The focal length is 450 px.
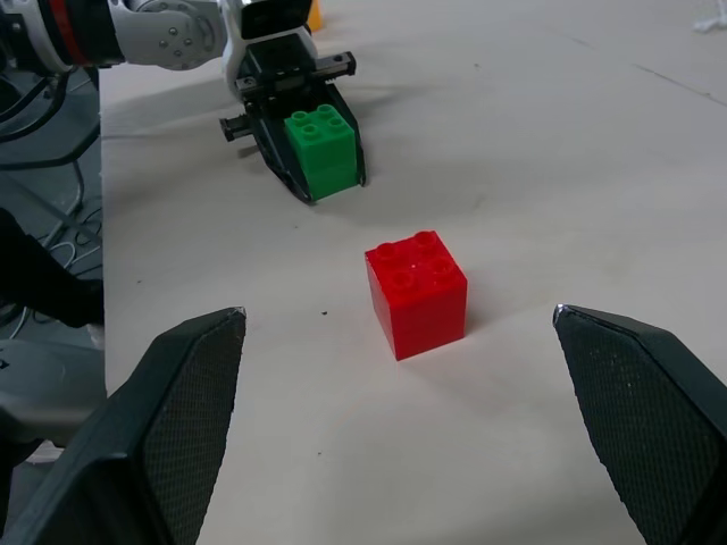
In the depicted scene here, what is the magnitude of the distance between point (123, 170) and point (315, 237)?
167 millimetres

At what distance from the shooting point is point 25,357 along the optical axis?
1.187ft

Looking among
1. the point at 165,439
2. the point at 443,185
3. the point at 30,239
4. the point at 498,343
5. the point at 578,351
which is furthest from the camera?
the point at 30,239

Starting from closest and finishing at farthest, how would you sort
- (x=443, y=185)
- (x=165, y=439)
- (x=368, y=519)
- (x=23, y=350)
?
(x=165, y=439) < (x=368, y=519) < (x=443, y=185) < (x=23, y=350)

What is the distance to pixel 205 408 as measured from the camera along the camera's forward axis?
0.074 m

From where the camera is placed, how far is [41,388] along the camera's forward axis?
34.8 cm

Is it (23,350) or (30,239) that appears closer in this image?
(23,350)

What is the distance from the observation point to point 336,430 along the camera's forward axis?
162 millimetres

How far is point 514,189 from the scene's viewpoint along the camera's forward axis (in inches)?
9.65

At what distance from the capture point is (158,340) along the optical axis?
76 mm

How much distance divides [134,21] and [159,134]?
7.8cm

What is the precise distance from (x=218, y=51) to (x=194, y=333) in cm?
30.1

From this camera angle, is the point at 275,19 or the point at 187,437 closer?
the point at 187,437

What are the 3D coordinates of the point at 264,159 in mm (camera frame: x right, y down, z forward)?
(-56, -67, 272)

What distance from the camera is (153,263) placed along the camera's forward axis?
0.789 feet

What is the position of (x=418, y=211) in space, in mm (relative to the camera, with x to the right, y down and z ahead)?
(32, -32, 242)

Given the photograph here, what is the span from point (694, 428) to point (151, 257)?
0.244m

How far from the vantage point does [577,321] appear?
9.1 centimetres

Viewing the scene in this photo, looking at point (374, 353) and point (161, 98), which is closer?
point (374, 353)

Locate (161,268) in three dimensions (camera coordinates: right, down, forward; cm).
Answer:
(-10.3, -0.1, 23.7)

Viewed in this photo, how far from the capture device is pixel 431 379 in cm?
17.2

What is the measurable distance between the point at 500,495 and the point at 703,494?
8.6cm

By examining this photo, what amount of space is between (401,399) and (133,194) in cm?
22.3
